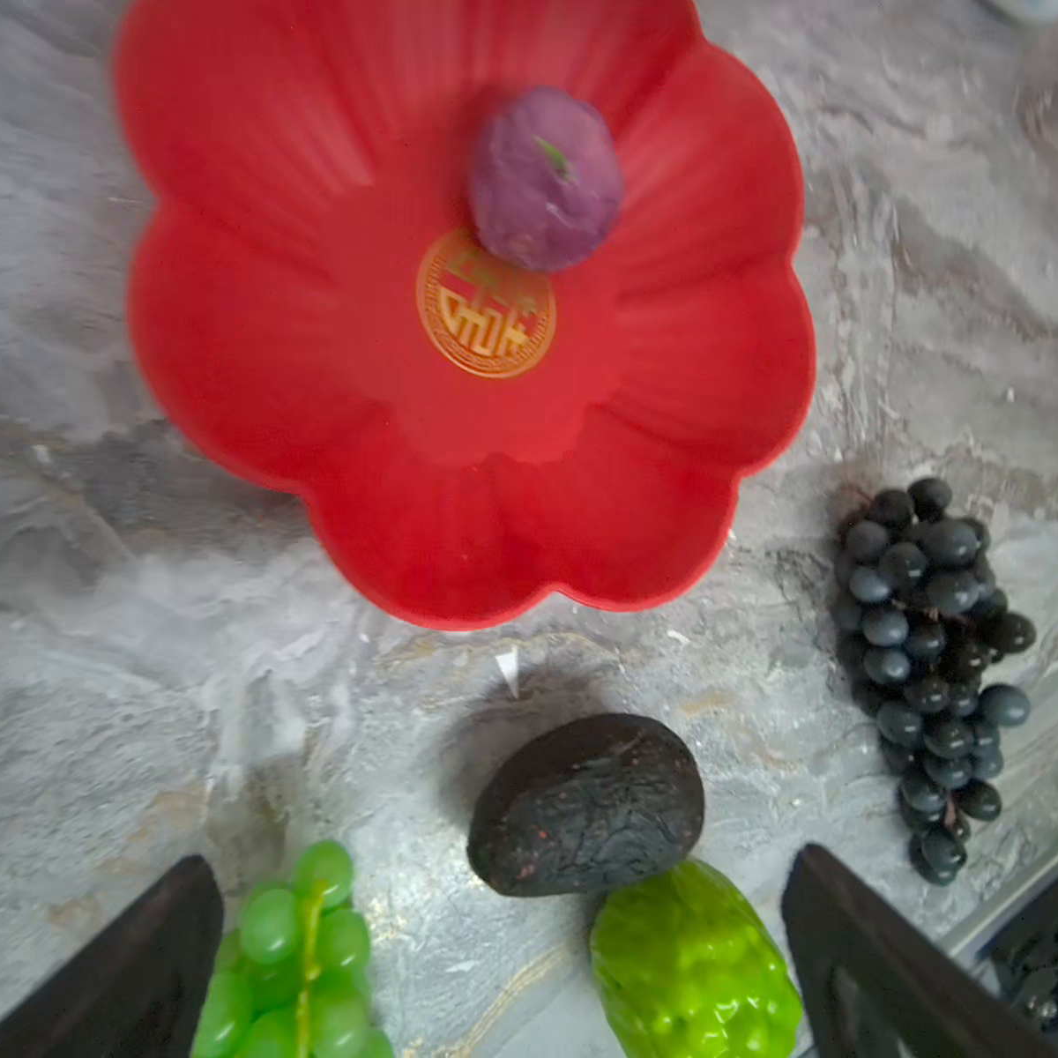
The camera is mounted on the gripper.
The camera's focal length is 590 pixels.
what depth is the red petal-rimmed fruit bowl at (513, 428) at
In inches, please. The camera is 9.8 inches from the red petal-rimmed fruit bowl at (513, 428).
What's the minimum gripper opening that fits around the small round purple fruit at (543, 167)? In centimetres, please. It's about 5.4 centimetres across.
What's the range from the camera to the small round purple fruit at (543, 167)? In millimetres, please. The camera is 200 millimetres from the small round purple fruit at (543, 167).
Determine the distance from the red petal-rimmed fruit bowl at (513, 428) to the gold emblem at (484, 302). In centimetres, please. It's about 5.0 centimetres.
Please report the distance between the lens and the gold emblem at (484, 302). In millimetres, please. The camera is 247 millimetres from the gold emblem at (484, 302).
